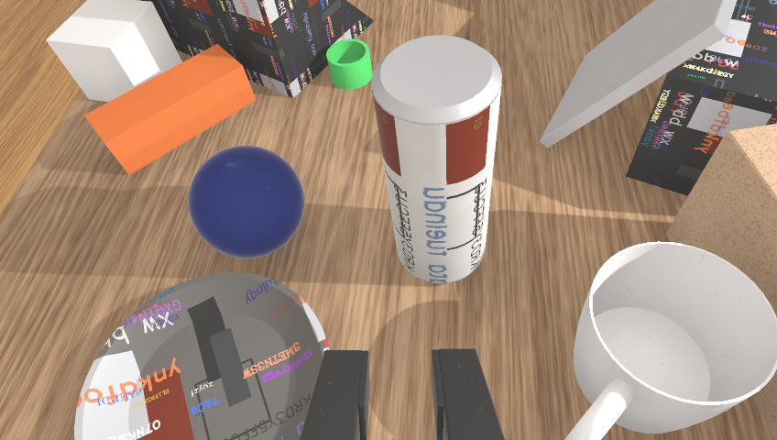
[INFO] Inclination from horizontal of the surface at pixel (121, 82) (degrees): 90
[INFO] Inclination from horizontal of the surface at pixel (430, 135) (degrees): 90
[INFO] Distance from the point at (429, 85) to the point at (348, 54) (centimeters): 24
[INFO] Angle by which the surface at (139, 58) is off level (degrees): 90
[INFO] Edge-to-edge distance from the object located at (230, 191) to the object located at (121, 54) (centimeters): 14
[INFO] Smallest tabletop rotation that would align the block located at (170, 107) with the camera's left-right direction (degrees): 40
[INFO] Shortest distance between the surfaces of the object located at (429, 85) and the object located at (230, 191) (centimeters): 5
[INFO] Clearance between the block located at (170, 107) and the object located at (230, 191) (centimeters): 8
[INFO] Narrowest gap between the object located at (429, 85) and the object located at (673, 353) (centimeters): 6
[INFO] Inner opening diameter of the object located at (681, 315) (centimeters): 7
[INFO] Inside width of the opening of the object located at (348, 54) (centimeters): 3
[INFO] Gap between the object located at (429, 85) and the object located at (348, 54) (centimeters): 14
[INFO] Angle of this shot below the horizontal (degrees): 54
